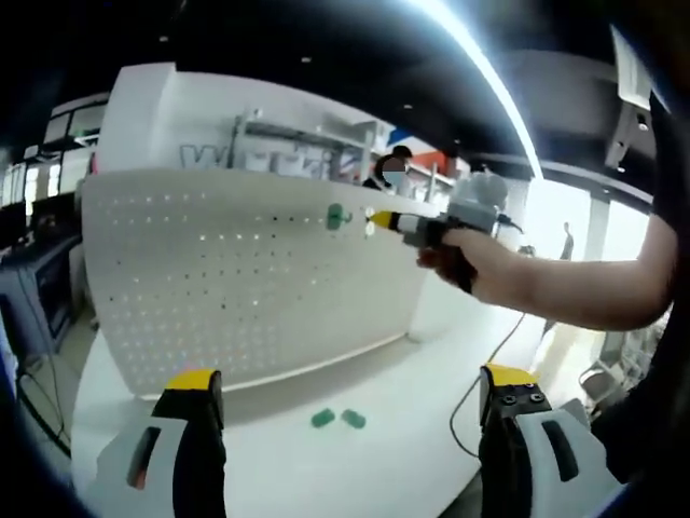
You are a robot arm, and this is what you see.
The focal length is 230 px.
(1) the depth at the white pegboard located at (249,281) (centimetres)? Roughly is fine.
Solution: Approximately 31 centimetres.
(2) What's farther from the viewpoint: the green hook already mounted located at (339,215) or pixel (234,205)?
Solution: The green hook already mounted located at (339,215).
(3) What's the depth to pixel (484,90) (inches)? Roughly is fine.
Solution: Approximately 75 inches.
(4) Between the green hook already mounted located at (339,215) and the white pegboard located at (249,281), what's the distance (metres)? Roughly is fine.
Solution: Approximately 0.18 metres.
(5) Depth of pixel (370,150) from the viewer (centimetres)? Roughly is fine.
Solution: Approximately 255 centimetres.
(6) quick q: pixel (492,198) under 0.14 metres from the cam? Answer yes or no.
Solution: No.
